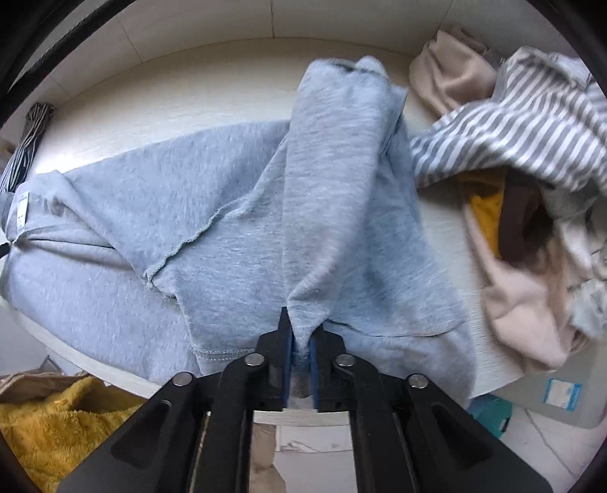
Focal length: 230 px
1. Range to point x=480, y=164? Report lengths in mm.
143mm
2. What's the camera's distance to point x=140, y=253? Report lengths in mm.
148mm
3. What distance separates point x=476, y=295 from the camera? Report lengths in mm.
166mm
